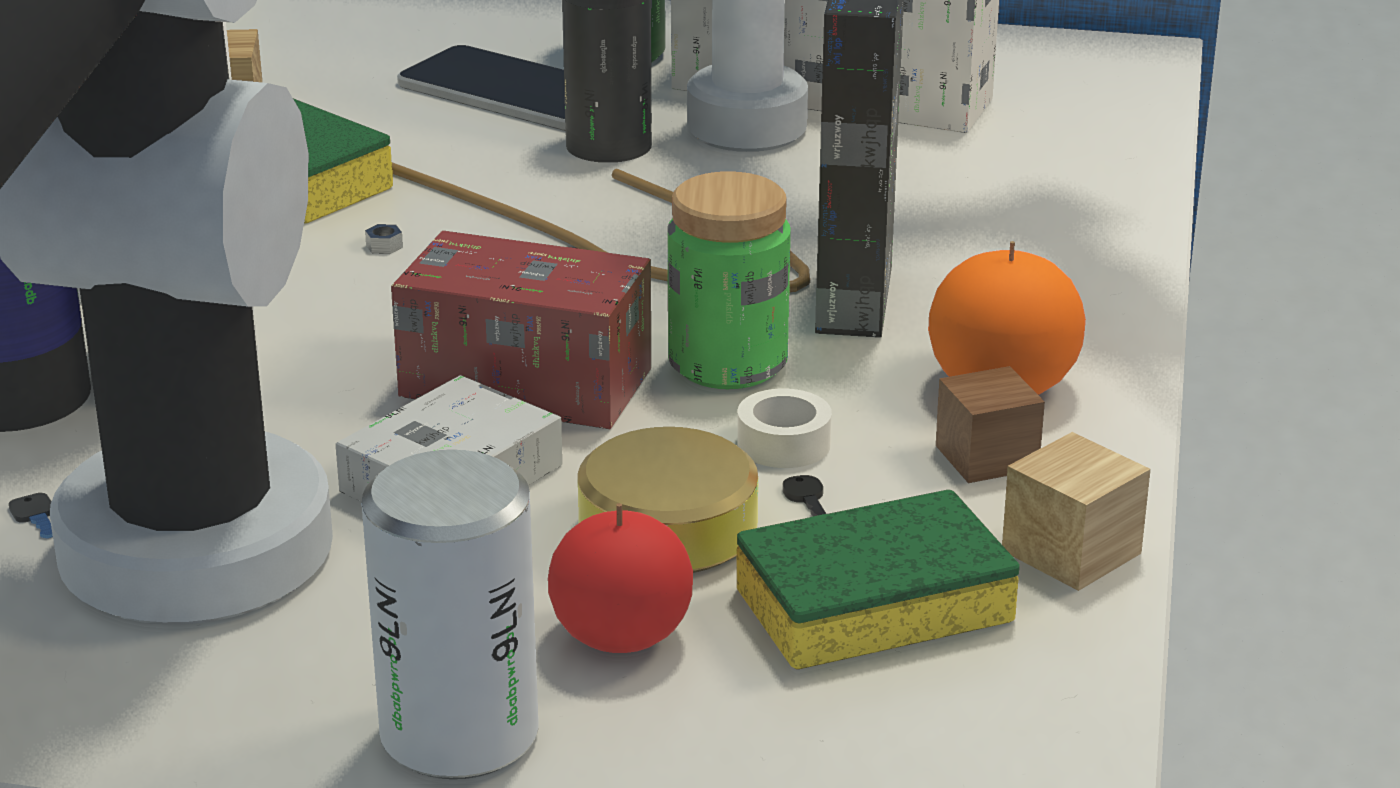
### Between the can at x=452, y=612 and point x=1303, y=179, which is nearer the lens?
the can at x=452, y=612

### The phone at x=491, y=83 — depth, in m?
1.62m

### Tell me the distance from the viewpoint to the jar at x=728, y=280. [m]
1.23m

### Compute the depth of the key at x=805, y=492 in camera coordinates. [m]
1.17m

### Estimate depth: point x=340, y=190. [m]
1.46m

